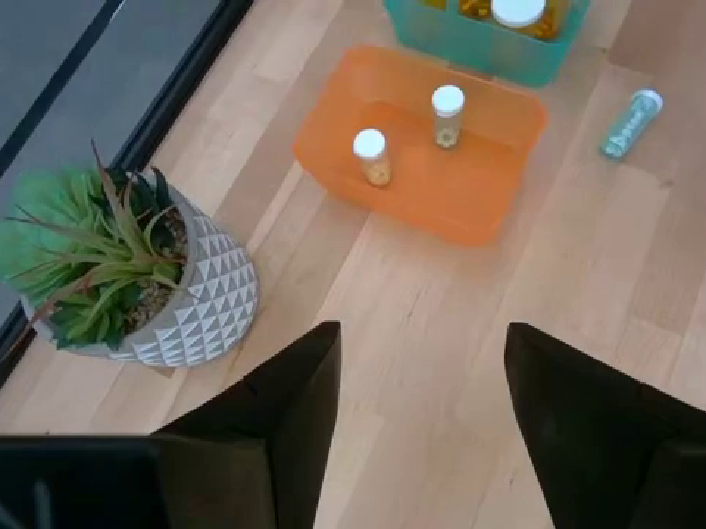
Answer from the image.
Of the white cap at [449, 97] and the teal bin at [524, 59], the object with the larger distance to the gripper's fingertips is the teal bin.
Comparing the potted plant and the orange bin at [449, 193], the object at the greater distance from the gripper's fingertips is the orange bin.
